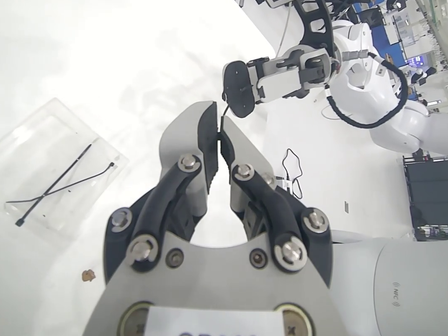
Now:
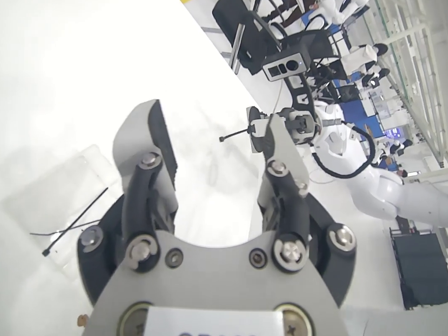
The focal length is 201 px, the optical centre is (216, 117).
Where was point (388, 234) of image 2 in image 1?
[401, 163]
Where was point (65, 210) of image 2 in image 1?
[44, 172]
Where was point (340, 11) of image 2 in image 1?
out of view
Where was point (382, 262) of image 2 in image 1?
[393, 187]
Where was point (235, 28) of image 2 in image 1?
out of view
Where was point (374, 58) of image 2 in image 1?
out of view
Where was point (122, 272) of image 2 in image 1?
on the gripper
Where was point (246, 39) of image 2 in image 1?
out of view
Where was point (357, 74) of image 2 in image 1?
out of view
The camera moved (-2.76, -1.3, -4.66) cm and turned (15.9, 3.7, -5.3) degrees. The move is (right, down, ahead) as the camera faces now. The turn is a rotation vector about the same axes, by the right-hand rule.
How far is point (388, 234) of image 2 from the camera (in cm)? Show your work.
Same point in image 1: (401, 163)
Lens distortion: too large to triangulate
Depth by eye ≈ 501.6 cm
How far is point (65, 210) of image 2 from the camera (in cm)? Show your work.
Same point in image 1: (44, 172)
Lens distortion: too large to triangulate
Depth by eye ≈ 20.8 cm
